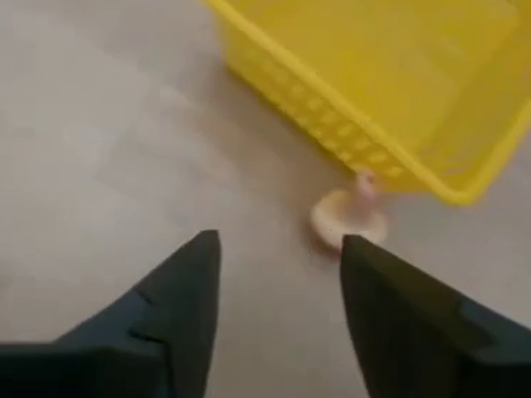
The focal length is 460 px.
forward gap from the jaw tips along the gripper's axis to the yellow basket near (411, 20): 14 cm
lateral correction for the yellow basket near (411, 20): Right
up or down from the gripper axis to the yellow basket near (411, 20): Up
